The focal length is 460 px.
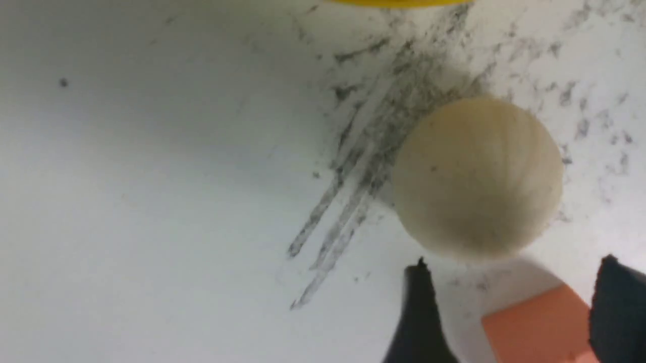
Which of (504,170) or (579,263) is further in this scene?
(579,263)

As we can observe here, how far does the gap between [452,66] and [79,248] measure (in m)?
0.15

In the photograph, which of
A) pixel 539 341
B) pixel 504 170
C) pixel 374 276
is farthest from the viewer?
pixel 374 276

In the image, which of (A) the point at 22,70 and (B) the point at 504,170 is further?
(A) the point at 22,70

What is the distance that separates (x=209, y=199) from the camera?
17.1cm

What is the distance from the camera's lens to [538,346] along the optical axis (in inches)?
6.09

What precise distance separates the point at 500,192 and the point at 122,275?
142 mm

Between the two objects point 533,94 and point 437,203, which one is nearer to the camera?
point 437,203

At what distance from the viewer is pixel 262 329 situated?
7.25 inches

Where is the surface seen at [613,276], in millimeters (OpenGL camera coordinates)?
(61, -19, -100)

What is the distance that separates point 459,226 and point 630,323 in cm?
4.9

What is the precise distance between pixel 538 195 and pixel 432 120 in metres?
0.04

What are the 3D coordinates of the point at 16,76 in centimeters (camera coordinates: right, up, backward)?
(-11.2, 4.0, -16.2)

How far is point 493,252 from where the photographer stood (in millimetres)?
136

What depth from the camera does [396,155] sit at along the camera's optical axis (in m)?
0.17

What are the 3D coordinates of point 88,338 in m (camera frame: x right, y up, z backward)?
(-0.099, -0.060, -0.186)

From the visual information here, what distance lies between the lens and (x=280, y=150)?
0.17m

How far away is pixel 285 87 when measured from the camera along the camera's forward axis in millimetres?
161

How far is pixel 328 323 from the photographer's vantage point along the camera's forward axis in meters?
0.18

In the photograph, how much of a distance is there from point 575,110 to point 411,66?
0.06m

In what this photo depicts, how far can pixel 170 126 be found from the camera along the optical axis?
0.17m

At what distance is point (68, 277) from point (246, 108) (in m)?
0.10

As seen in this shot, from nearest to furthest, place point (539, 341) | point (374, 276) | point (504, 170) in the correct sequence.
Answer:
1. point (504, 170)
2. point (539, 341)
3. point (374, 276)
